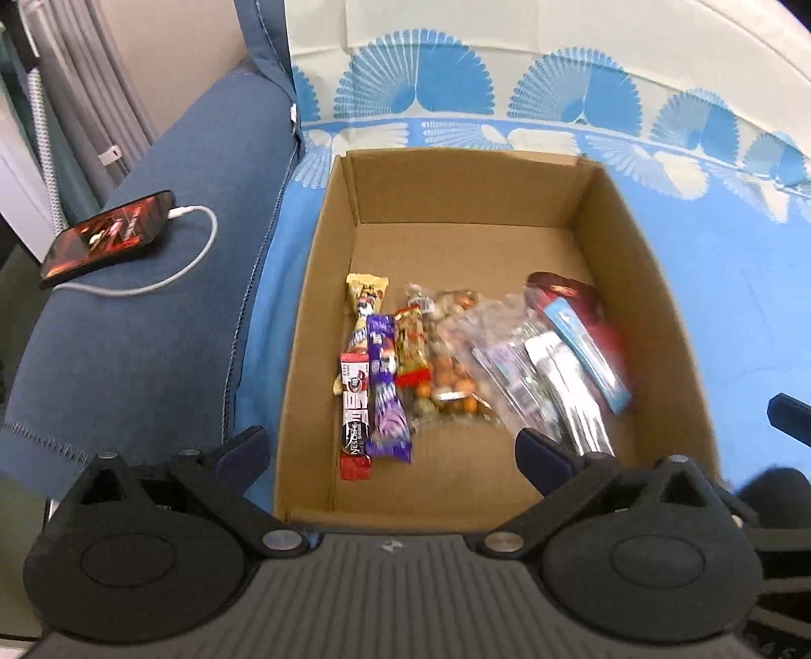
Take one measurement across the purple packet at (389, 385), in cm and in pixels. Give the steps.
Real size ≈ 12.0 cm
Edges: (389, 316), (389, 456)
Size in pixels = 456 - 316 = 140 px
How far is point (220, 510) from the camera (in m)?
0.066
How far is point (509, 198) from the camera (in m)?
0.392
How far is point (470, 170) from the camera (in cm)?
36.6
